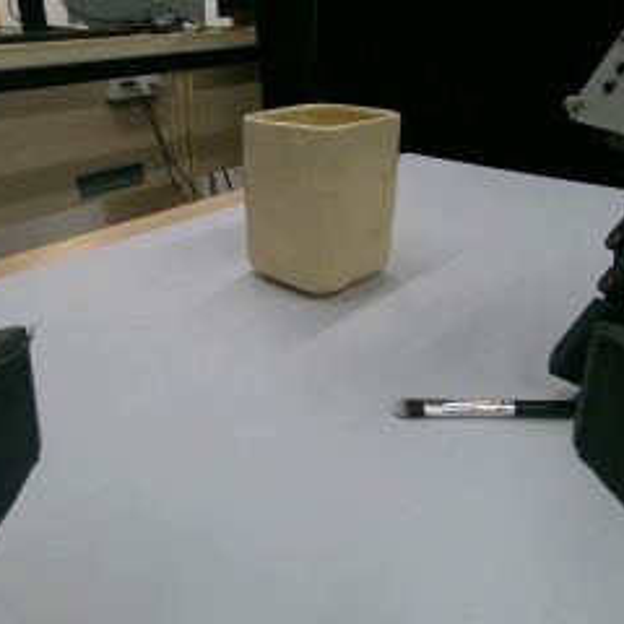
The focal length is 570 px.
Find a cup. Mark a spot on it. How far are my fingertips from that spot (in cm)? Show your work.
Where the fingertips would meet: pixel (293, 349), depth ≈ 11.4 cm
Cup: pixel (318, 146), depth ≈ 32.1 cm
Forward = object depth − fingertip depth = 32.1 − 11.4 = 20.7 cm
Right of the fingertips ≈ 3.2 cm
Down from the fingertips ≈ -10.2 cm
Distance = √(forward² + right² + down²) = √(20.7² + 3.2² + (-10.2)²) = 23.3 cm
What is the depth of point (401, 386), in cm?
28.3
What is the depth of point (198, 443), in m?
0.252
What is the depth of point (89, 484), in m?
0.232
